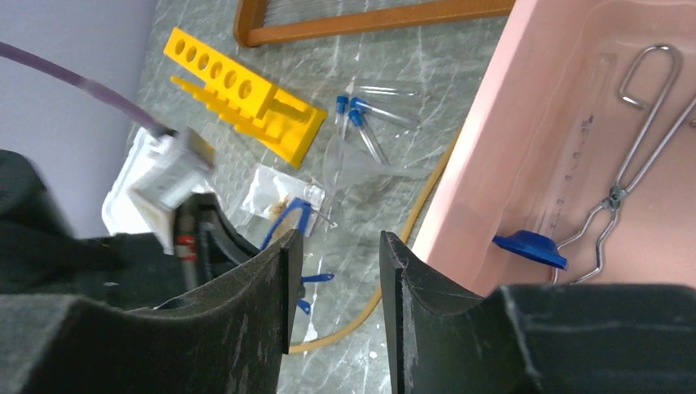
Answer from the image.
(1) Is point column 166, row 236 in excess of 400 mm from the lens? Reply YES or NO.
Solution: NO
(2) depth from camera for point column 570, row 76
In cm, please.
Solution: The camera is 28.0 cm from point column 570, row 76.
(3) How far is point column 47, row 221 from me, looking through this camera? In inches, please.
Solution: Around 7.7 in.
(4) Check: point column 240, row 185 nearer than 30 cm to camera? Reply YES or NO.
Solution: NO
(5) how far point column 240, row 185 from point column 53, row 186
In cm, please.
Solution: Close to 38.5 cm.
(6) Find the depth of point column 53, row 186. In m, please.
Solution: Maybe 0.613 m.
